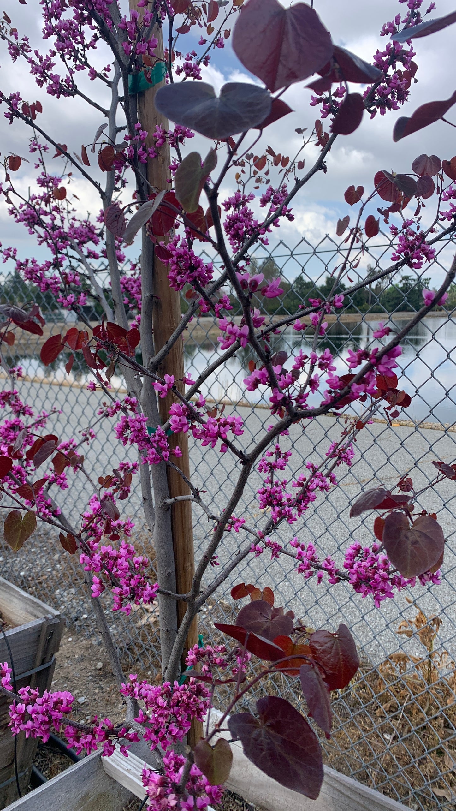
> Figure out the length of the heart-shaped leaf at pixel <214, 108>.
About 82 mm, I think.
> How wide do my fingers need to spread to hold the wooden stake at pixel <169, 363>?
Best guess: 43 mm.
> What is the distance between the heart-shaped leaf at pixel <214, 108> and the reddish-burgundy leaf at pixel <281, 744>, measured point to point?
About 520 mm apart.
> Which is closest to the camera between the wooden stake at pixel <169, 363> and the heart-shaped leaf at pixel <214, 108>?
The heart-shaped leaf is closer to the camera.
